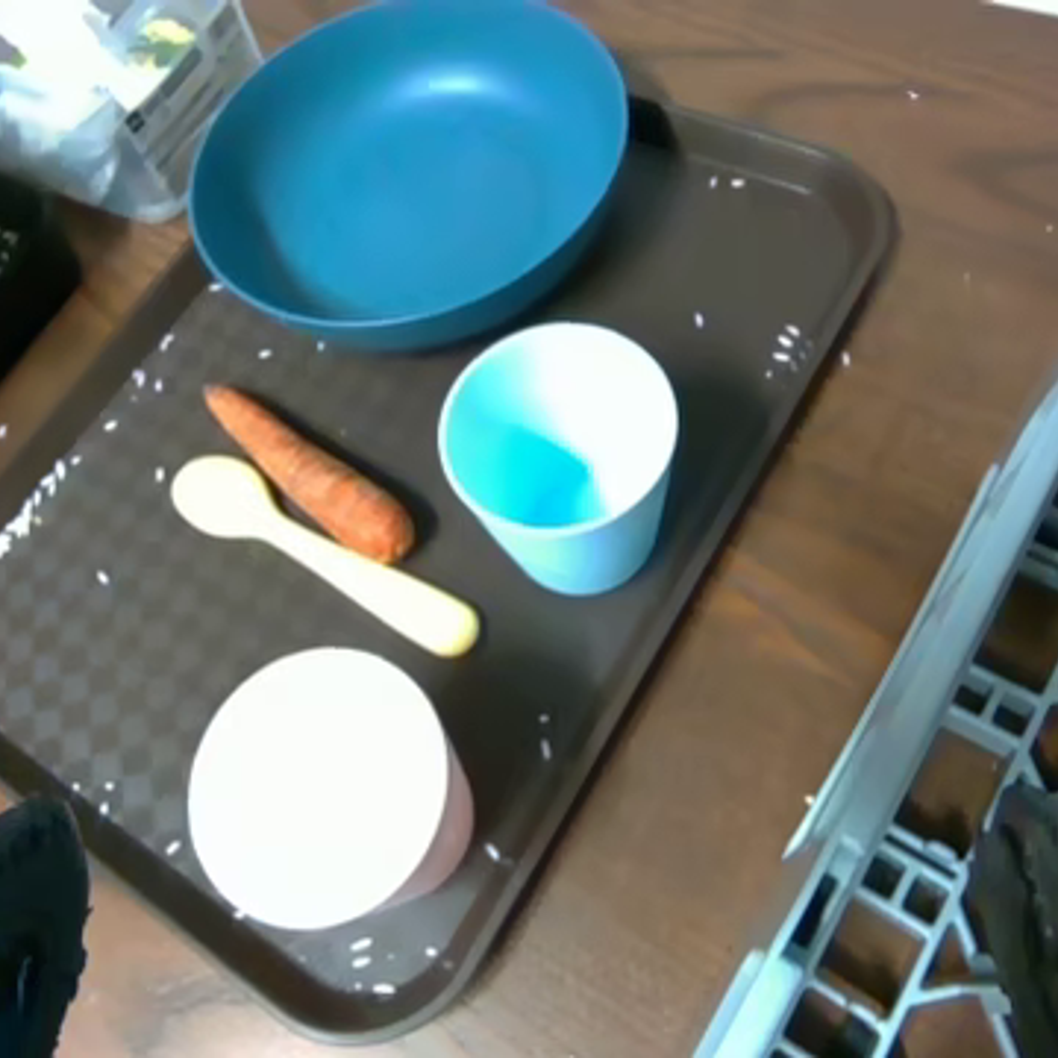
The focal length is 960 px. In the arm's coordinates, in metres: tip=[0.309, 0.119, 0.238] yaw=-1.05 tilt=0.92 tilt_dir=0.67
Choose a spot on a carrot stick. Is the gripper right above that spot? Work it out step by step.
Carrot stick: pixel (342, 501)
Spot straight below the gripper: (655, 972)
Error right in the picture ≈ -0.109 m
Error up in the picture ≈ 0.166 m
Picture right, in the arm's axes = (cos(yaw), sin(yaw)) = (cos(-1.05), sin(-1.05)) = (0.498, -0.867)
Picture up, in the arm's axes = (-sin(yaw), cos(yaw)) = (0.867, 0.498)
Move = error right * picture right + error up * picture up = -0.109 * (0.498, -0.867) + 0.166 * (0.867, 0.498) = (0.090, 0.177) m
New position = tip + move = (0.309, 0.119) + (0.090, 0.177) = (0.399, 0.296) m
Distance to move = sqrt(0.090^2 + 0.177^2) = 0.199 m
Lined up (within 0.02 m)? 0.199 >= 0.02, so no
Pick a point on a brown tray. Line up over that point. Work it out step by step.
Brown tray: pixel (101, 630)
Spot straight below the gripper: (655, 972)
Error right in the picture ≈ -0.220 m
Error up in the picture ≈ 0.129 m
Picture right, in the arm's axes = (cos(yaw), sin(yaw)) = (cos(-1.05), sin(-1.05)) = (0.498, -0.867)
Picture up, in the arm's axes = (-sin(yaw), cos(yaw)) = (0.867, 0.498)
Move = error right * picture right + error up * picture up = -0.220 * (0.498, -0.867) + 0.129 * (0.867, 0.498) = (0.002, 0.255) m
New position = tip + move = (0.309, 0.119) + (0.002, 0.255) = (0.311, 0.374) m
Distance to move = sqrt(0.002^2 + 0.255^2) = 0.255 m
Lined up before moving (within 0.02 m)? 0.255 >= 0.02, so no
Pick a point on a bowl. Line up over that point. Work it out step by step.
Bowl: pixel (409, 163)
Spot straight below the gripper: (655, 972)
Error right in the picture ≈ -0.096 m
Error up in the picture ≈ 0.363 m
Picture right, in the arm's axes = (cos(yaw), sin(yaw)) = (cos(-1.05), sin(-1.05)) = (0.498, -0.867)
Picture up, in the arm's axes = (-sin(yaw), cos(yaw)) = (0.867, 0.498)
Move = error right * picture right + error up * picture up = -0.096 * (0.498, -0.867) + 0.363 * (0.867, 0.498) = (0.267, 0.264) m
New position = tip + move = (0.309, 0.119) + (0.267, 0.264) = (0.576, 0.383) m
Distance to move = sqrt(0.267^2 + 0.264^2) = 0.375 m
Lined up before moving (within 0.02 m)? 0.375 >= 0.02, so no
